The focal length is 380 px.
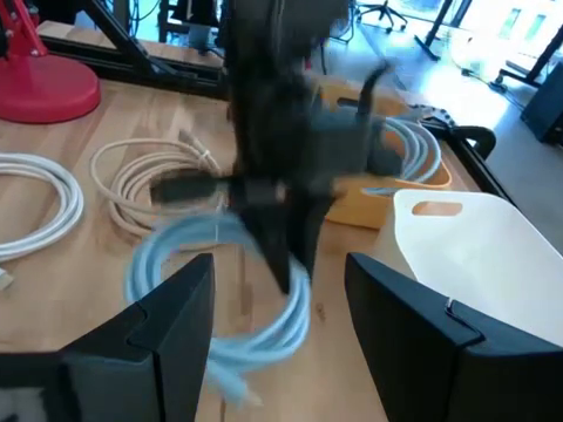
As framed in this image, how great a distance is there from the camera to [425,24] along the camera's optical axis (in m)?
4.325

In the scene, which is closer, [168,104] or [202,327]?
[202,327]

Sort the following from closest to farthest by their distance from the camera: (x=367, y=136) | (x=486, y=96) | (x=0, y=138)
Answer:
1. (x=367, y=136)
2. (x=0, y=138)
3. (x=486, y=96)

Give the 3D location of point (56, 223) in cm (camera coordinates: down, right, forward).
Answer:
(1.1, -19.6, 31.8)

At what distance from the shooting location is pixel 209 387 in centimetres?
26.7

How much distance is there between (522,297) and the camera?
372mm

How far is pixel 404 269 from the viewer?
33.1 cm

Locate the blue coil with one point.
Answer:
[214,294]

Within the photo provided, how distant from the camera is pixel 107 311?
28.8 centimetres

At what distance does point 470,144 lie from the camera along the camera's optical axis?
0.645 metres

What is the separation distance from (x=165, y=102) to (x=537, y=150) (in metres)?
3.185

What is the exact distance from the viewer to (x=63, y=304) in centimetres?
28.2

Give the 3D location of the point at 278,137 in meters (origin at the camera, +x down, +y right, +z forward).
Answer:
(-0.044, -0.002, 0.232)

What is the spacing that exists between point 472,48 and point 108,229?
15.366ft

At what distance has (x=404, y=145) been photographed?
0.430 metres

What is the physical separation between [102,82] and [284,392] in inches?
19.79

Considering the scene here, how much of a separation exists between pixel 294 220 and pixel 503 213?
252 millimetres

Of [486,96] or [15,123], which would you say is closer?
[15,123]
